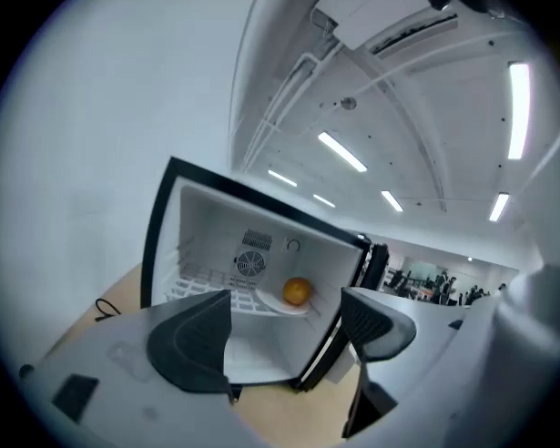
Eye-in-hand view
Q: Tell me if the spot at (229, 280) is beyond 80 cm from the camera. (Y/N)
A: N
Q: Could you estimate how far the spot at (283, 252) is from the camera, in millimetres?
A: 437 mm
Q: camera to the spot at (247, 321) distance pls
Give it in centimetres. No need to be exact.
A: 41 cm
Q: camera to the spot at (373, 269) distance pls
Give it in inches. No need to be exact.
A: 10 in
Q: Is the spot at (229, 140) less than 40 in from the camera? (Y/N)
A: N
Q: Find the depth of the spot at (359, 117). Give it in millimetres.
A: 1933 mm
